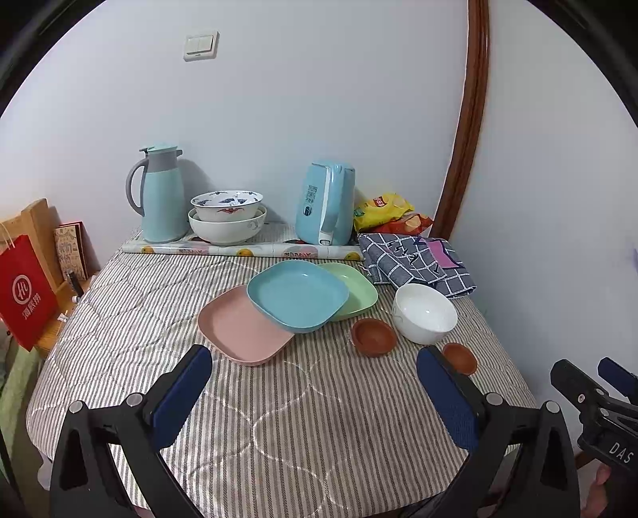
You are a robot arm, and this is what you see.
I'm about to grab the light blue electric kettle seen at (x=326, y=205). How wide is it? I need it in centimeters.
12.8cm.
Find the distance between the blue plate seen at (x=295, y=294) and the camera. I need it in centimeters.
39.5cm.
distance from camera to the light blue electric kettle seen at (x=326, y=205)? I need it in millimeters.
486mm.
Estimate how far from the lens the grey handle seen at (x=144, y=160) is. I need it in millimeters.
418mm.
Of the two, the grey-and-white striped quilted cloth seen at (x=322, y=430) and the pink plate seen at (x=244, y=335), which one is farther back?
The pink plate.
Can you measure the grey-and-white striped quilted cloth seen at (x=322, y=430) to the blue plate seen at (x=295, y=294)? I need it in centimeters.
21.5cm.
